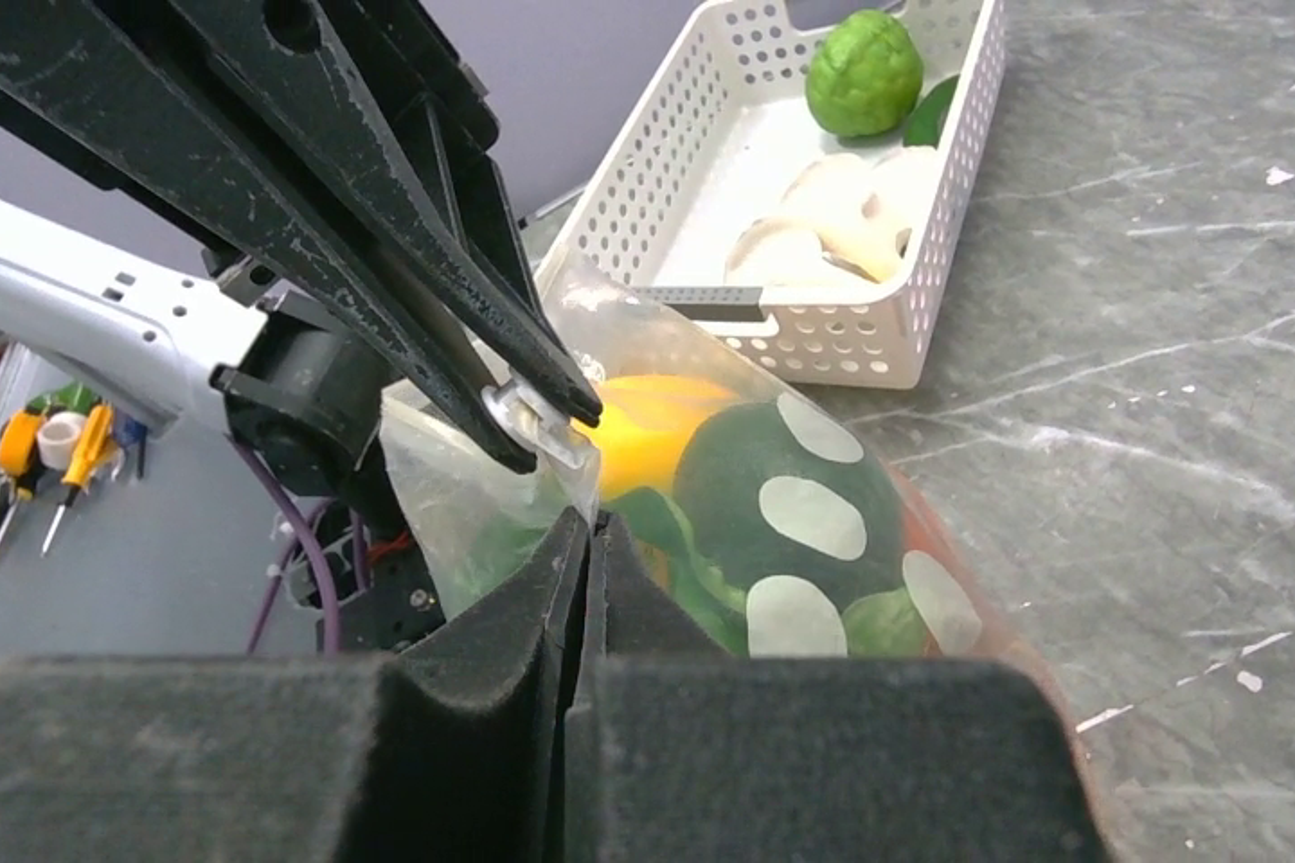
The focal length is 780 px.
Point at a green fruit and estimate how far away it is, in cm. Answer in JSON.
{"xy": [866, 63], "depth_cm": 47.4}
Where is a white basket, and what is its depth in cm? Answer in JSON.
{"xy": [718, 142], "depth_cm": 58.1}
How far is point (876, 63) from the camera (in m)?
0.473
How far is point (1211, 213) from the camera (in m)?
0.381
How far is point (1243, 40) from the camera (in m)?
0.437
